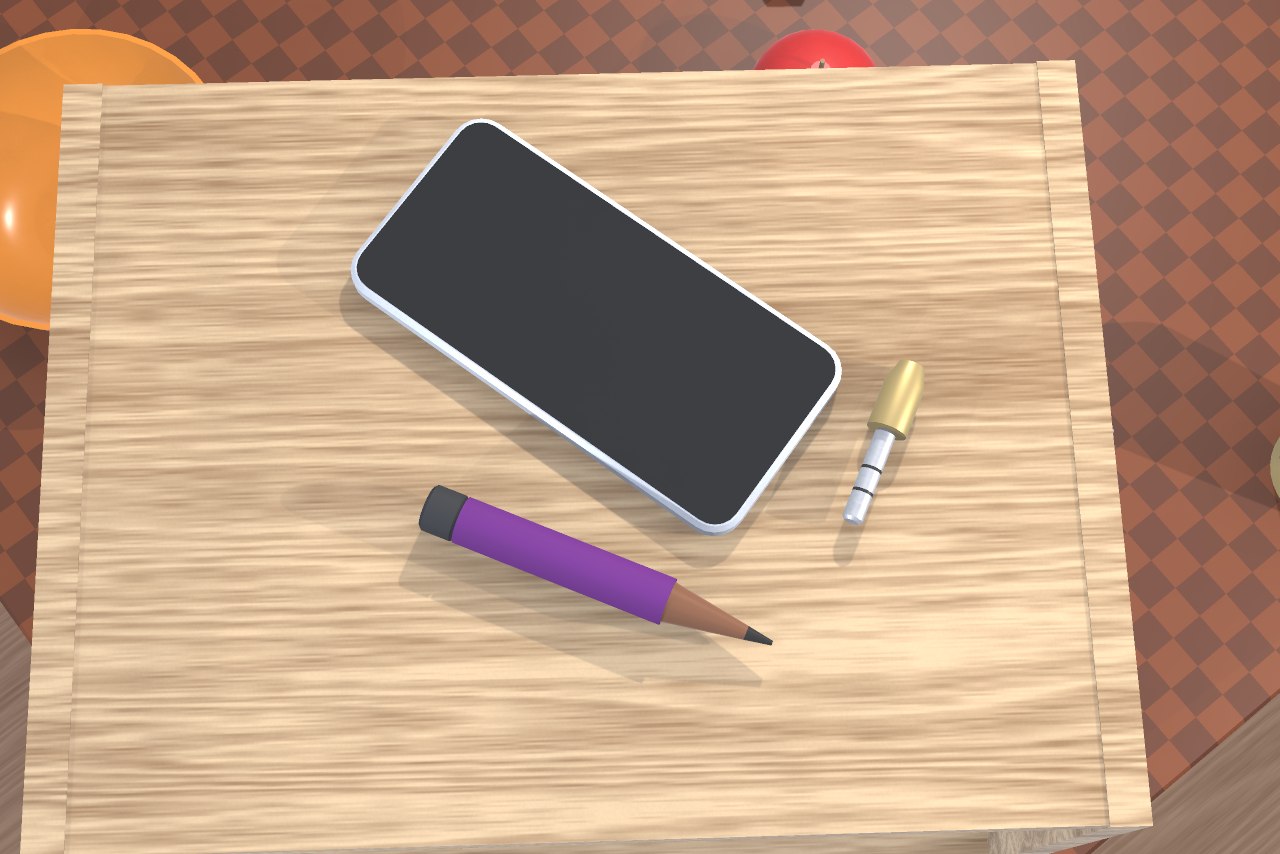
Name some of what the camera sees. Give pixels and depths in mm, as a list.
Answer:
- phone [597, 325]: 578 mm

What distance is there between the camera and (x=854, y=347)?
0.585 meters

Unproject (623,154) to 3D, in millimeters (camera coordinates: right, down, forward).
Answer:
(-5, -86, 602)

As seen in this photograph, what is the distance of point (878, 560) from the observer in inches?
22.32

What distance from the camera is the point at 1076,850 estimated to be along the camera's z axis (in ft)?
3.029

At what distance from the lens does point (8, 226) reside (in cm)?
99.9

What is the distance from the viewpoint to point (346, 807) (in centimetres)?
54.6

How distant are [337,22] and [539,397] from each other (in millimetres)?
532

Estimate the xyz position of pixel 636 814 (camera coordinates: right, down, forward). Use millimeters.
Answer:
(-1, 111, 546)

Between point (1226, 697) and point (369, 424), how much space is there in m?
0.540

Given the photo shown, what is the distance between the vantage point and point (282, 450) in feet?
1.885

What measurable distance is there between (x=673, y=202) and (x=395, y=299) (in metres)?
0.092

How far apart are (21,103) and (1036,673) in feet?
2.187

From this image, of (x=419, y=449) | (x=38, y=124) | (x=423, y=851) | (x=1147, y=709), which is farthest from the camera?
(x=38, y=124)

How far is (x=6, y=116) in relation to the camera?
996 millimetres

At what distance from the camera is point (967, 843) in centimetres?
72.8

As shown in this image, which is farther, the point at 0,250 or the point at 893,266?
the point at 0,250

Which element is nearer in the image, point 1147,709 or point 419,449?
point 419,449
